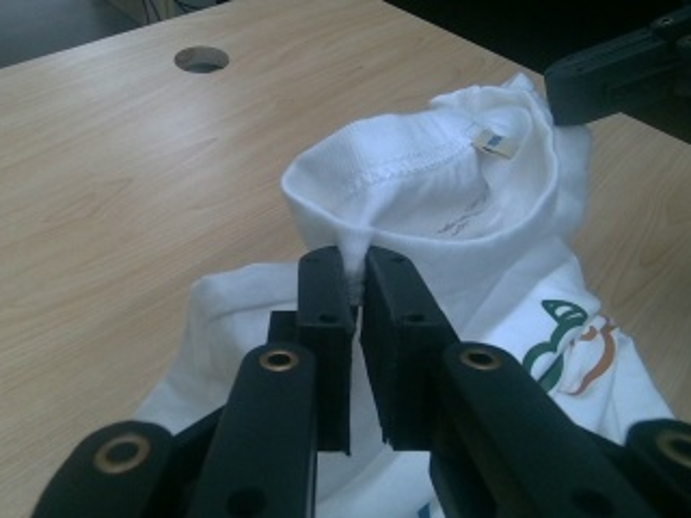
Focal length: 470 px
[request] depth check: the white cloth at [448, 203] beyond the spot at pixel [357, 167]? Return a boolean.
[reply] true
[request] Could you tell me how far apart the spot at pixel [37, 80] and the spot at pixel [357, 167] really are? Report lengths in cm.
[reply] approximately 36.1 centimetres
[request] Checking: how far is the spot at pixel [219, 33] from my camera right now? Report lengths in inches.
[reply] approximately 17.8 inches
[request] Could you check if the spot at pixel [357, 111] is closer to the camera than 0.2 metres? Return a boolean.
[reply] false
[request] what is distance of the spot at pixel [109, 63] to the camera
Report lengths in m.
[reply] approximately 0.392 metres
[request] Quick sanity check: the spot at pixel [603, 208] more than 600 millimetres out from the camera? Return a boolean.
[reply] false
